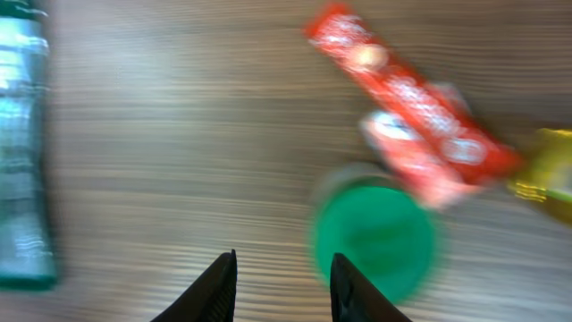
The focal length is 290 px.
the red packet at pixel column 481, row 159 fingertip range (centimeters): 16.0
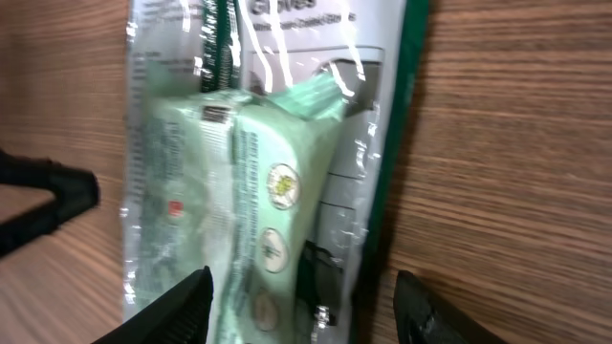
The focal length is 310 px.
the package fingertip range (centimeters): 7.4
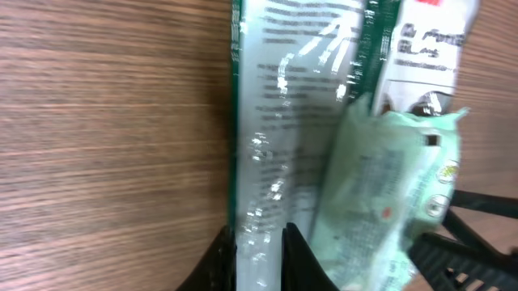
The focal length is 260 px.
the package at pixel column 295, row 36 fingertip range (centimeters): 7.7
